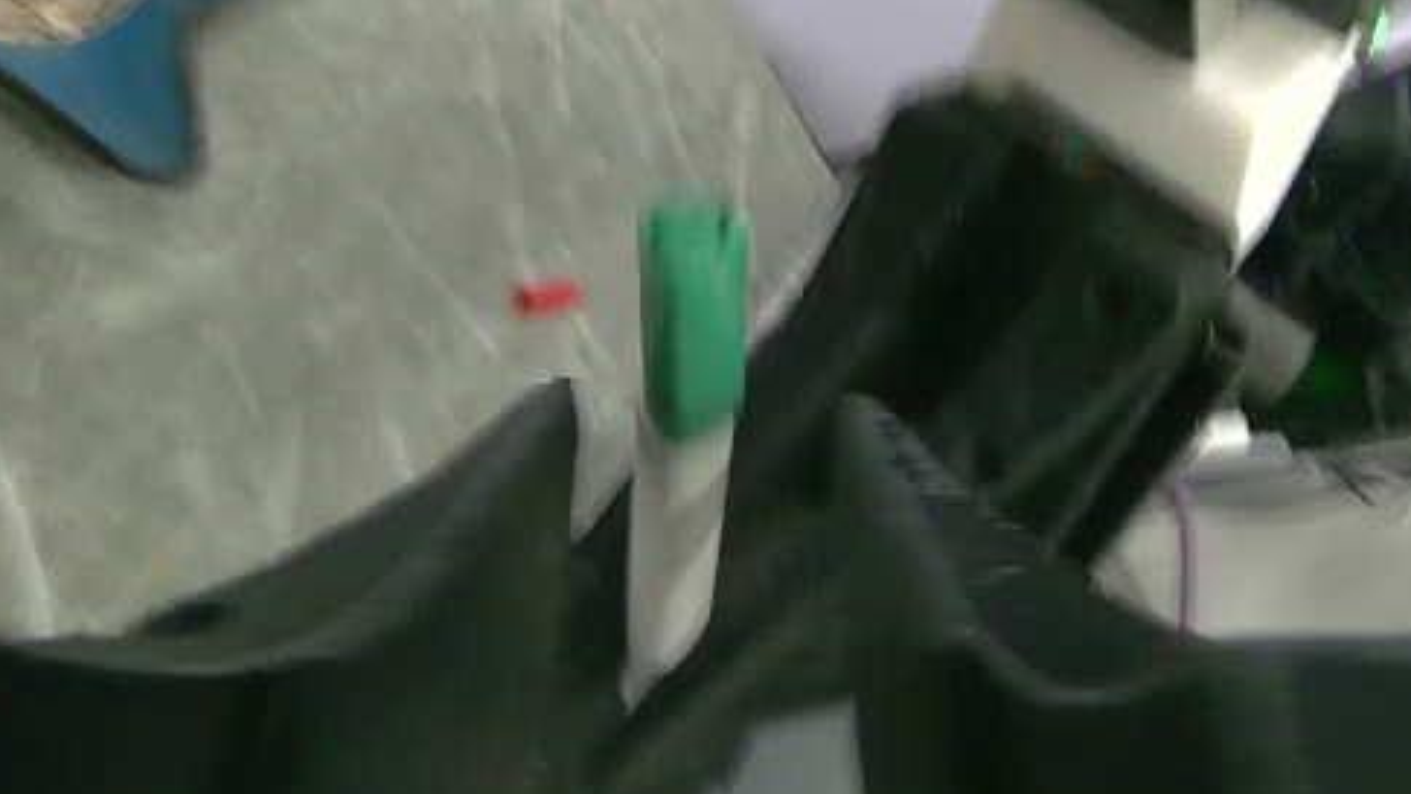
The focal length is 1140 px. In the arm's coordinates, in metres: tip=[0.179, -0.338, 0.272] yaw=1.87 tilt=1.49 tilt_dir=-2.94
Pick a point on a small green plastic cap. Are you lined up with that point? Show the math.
Small green plastic cap: at (693, 237)
Going straight down, the gripper lands at: (707, 416)
Offset right in the image ≈ -0.025 m
Offset up in the image ≈ 0.006 m
Image right, in the arm's axes = (cos(yaw), sin(yaw)) = (cos(1.87), sin(1.87)) = (-0.295, 0.956)
Image up, in the arm's axes = (-sin(yaw), cos(yaw)) = (-0.956, -0.295)
Move = offset right · image right + offset up · image up = -0.025 · (-0.295, 0.956) + 0.006 · (-0.956, -0.295) = (0.002, -0.026) m
New position = tip + move = (0.179, -0.338) + (0.002, -0.026) = (0.181, -0.364) m
Length of the move = √(0.002² + (-0.026)²) = 0.026 m
Lined up (within 0.02 m)? 0.026 ≥ 0.02, so no
